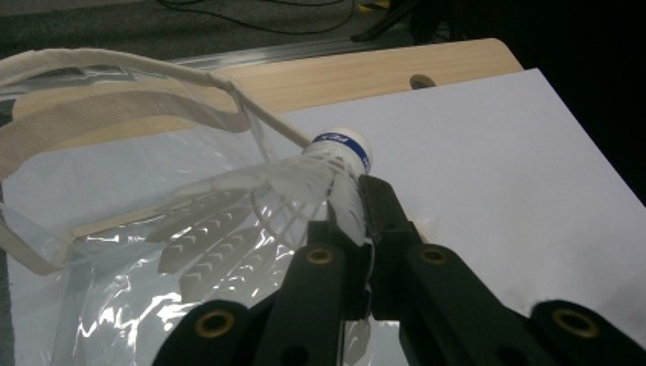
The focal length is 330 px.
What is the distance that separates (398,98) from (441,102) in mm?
73

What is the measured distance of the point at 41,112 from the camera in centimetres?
20.5

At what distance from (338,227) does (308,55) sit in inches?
56.21

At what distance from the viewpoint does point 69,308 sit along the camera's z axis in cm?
28.6

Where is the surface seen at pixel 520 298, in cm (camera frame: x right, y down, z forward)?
(24.2, 14.1, 39.9)

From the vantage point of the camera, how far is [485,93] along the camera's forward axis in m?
0.544

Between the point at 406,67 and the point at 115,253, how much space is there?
0.491 meters

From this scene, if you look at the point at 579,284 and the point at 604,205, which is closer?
the point at 579,284

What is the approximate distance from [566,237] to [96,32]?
1.517 metres

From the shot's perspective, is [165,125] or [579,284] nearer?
[165,125]

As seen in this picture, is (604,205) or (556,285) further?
(604,205)

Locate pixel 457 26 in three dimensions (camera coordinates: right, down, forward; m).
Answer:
(0.612, -0.701, 1.476)

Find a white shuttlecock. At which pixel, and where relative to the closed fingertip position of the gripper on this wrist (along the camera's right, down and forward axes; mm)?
(335, 163), offset (-5, -14, 21)

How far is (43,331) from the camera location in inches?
10.89

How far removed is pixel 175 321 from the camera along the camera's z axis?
0.302 meters

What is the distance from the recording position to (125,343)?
11.25 inches

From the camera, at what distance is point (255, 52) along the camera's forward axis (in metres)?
1.331

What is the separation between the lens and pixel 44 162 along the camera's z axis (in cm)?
33.3
